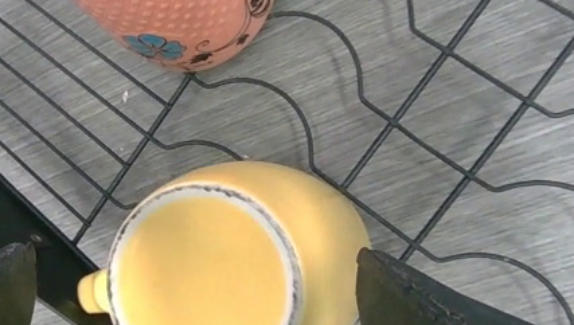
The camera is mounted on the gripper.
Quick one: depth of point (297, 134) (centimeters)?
The depth is 28.0 cm.

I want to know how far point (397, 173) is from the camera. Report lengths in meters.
Its depth is about 0.270 m.

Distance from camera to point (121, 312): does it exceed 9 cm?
yes

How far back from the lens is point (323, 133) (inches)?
It's about 10.9 in away.

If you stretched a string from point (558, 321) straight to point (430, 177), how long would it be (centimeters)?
7.7 cm

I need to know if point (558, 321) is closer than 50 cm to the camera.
yes

